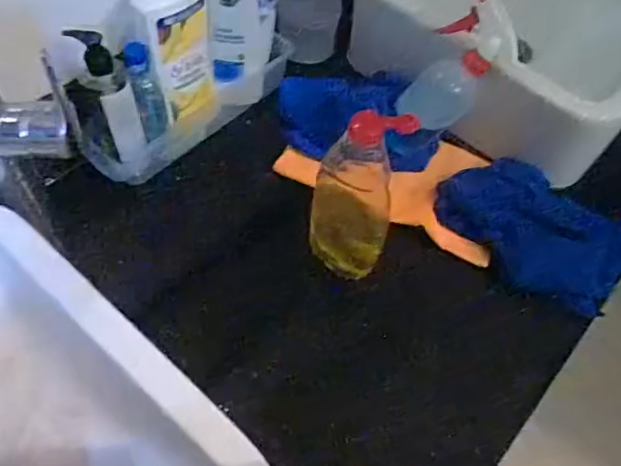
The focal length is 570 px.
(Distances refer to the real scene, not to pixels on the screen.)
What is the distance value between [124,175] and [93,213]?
5.7 centimetres

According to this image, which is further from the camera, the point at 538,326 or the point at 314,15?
the point at 314,15

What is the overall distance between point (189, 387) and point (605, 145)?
591 mm

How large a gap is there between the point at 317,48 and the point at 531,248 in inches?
15.78

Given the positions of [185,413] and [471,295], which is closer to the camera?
[185,413]

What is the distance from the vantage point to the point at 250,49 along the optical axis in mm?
716

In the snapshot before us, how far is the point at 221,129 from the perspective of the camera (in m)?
0.762

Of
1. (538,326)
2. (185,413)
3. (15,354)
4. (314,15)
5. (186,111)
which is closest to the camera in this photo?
(185,413)

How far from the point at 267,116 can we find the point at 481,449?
490 mm

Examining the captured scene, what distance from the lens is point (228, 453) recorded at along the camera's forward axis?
40.8cm

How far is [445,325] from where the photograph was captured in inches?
27.30

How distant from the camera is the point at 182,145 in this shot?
730 mm

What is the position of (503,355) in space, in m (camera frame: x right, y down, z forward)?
(0.220, 0.139, 0.652)

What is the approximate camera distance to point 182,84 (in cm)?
66.4

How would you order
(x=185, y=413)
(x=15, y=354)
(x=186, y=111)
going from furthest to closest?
(x=186, y=111) → (x=15, y=354) → (x=185, y=413)

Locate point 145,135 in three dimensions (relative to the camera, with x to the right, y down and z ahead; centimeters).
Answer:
(-19.2, -11.4, 66.7)

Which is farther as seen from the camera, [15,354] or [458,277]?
[458,277]

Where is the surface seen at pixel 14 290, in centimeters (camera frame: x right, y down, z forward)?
(-26.6, 5.1, 51.4)

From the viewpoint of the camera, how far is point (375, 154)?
0.502 m

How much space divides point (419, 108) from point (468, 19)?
0.362 ft

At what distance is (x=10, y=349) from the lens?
0.517 m

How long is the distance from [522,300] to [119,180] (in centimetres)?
49.0

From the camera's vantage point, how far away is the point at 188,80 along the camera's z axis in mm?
667
